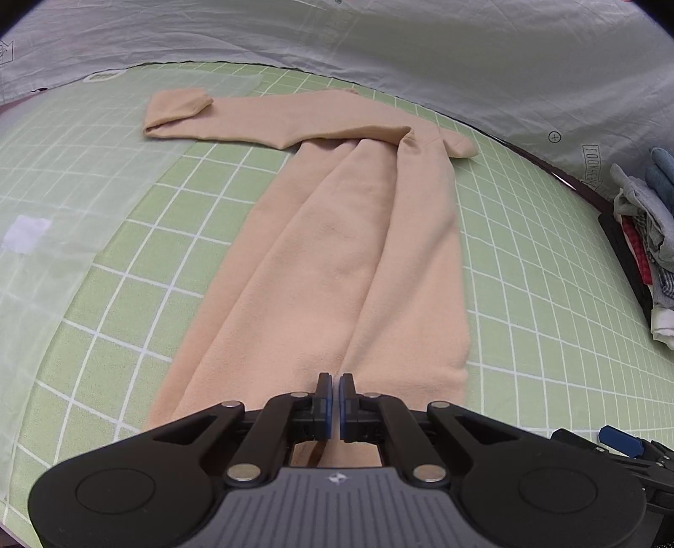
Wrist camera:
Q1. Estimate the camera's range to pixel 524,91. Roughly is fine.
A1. Around 0.39 meters.

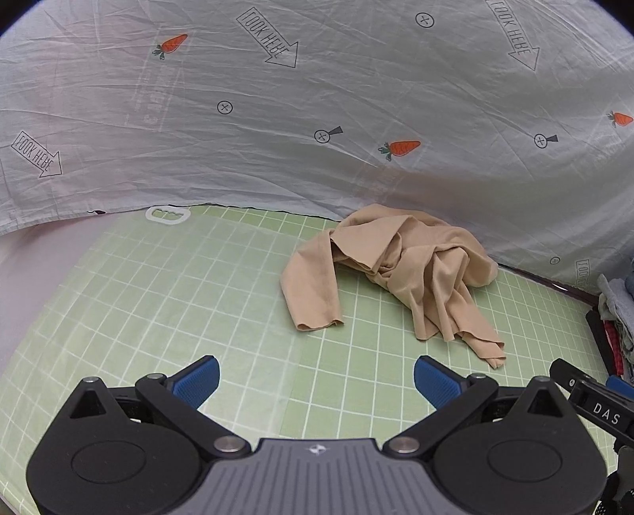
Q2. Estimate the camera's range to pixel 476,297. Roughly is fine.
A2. Around 0.50 meters.

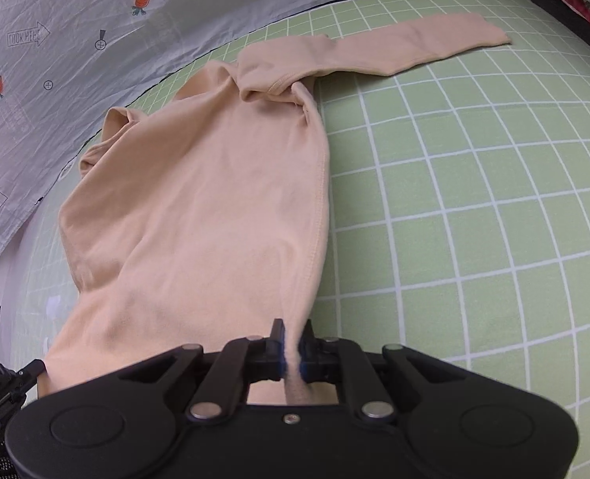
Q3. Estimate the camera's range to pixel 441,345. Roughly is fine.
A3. Around 0.14 meters.

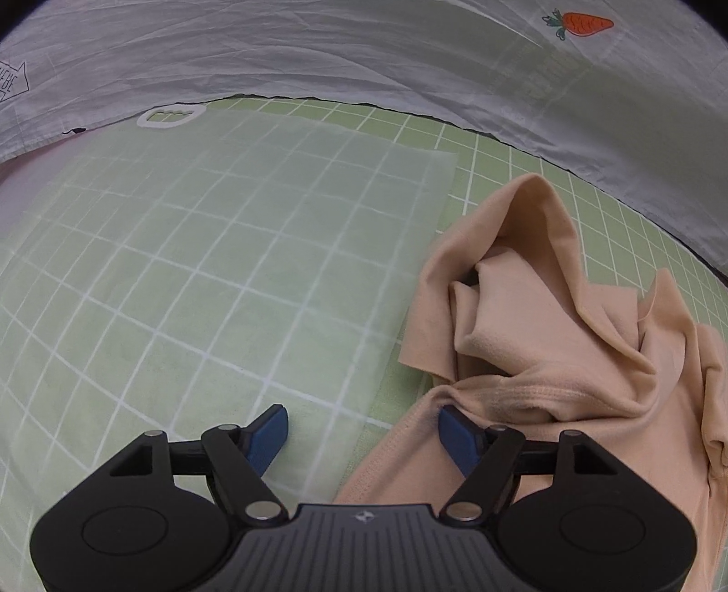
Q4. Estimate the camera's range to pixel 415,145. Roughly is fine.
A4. Around 0.28 meters.

